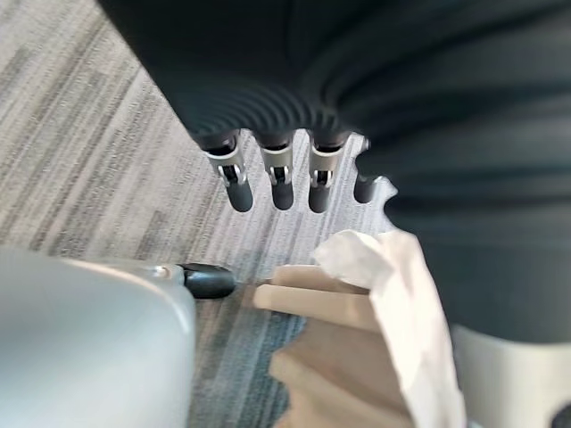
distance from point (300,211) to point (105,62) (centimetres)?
51.8
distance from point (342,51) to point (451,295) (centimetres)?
6.4
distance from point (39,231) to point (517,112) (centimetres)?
65.5
